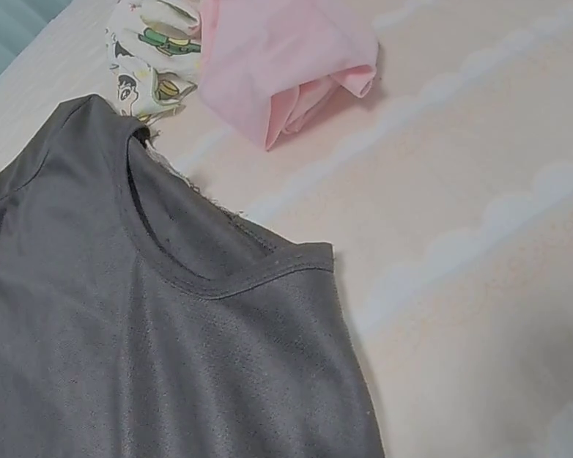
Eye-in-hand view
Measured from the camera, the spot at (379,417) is 123 mm away.
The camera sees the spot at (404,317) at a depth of 142 mm.
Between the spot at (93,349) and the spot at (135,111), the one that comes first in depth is the spot at (93,349).
